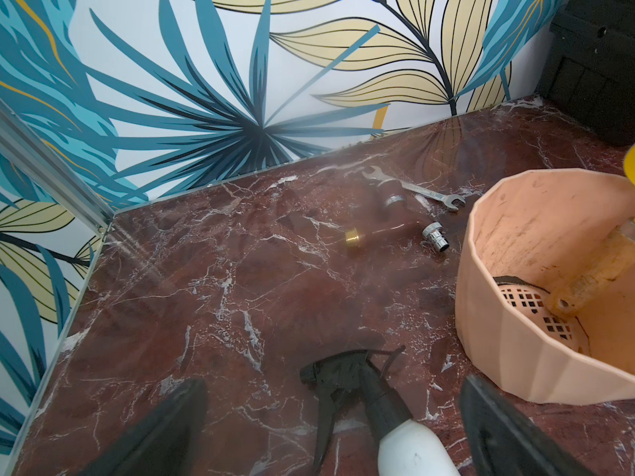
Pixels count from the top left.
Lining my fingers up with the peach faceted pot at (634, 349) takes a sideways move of 21 cm right.
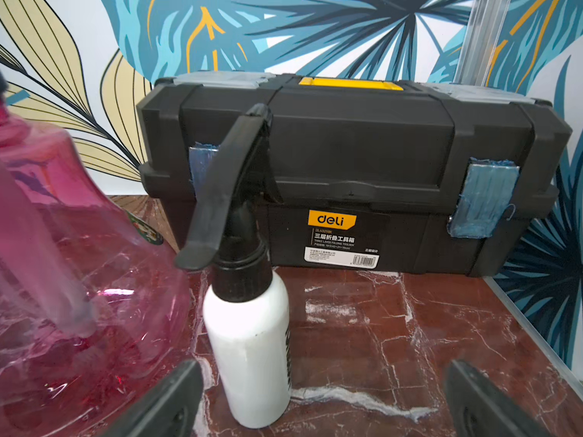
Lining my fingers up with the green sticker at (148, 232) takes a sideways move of 12 cm left.
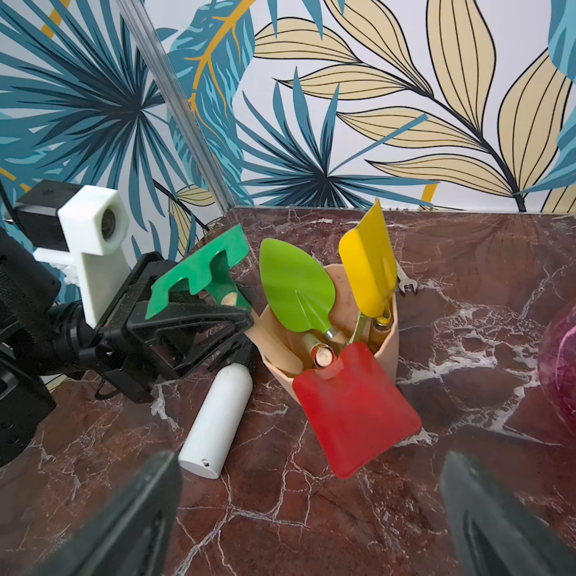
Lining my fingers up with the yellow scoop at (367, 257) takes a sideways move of 4 cm right.
